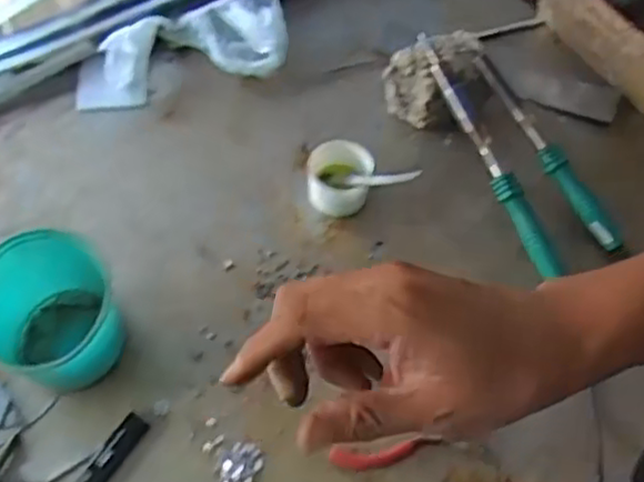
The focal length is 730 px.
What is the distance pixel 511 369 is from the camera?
12.76 inches

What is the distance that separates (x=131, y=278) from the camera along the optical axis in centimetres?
75.0

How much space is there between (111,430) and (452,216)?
0.415m

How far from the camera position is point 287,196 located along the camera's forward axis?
2.687 feet

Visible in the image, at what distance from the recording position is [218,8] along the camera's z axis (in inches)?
34.84

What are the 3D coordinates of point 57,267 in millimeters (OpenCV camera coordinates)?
(-253, 25, 695)

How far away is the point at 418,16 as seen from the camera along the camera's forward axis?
3.094 feet

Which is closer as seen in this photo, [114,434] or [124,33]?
[114,434]

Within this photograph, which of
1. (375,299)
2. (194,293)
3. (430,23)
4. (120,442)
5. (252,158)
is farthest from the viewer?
(430,23)

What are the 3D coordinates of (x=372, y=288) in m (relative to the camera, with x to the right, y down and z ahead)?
(0.022, 0.021, 0.324)

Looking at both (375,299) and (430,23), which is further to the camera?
(430,23)

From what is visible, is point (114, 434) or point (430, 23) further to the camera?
point (430, 23)

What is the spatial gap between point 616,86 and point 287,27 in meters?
0.403

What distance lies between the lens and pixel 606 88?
0.885 metres

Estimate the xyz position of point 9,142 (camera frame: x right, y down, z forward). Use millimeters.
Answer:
(-358, -113, 833)

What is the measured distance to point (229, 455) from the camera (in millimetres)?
667

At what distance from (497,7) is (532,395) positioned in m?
0.773

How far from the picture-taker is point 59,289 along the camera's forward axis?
71.0 centimetres

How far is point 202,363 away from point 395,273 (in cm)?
43.2

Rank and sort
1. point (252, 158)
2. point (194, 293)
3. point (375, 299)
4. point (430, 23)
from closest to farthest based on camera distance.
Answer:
point (375, 299) → point (194, 293) → point (252, 158) → point (430, 23)

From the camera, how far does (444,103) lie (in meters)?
0.825

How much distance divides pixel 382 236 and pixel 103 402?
33.7 cm

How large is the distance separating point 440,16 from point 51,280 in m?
0.599
